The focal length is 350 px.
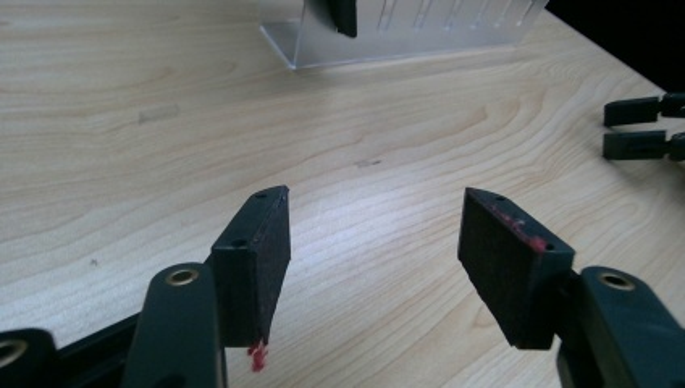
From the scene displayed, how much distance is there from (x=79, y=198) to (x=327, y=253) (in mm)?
116

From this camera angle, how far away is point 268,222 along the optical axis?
82mm

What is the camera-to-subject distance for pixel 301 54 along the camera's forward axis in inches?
9.95

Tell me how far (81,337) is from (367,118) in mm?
197

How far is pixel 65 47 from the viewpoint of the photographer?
0.212 metres

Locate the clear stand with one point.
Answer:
[420, 37]

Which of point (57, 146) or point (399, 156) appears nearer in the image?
point (57, 146)

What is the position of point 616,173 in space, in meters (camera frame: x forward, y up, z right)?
(0.293, 0.017, 0.233)

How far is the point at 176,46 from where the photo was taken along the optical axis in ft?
0.791

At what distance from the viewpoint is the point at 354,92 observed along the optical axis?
0.263m

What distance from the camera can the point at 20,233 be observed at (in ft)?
0.466

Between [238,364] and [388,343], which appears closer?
[238,364]

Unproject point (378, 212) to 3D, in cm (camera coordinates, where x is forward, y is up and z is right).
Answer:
(20.1, -1.1, 2.2)

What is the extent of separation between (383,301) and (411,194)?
7.3cm

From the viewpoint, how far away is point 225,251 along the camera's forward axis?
0.070m

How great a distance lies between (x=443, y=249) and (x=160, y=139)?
167 millimetres

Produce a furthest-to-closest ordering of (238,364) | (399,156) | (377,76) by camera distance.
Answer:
(377,76) → (399,156) → (238,364)

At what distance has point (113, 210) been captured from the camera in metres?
0.158
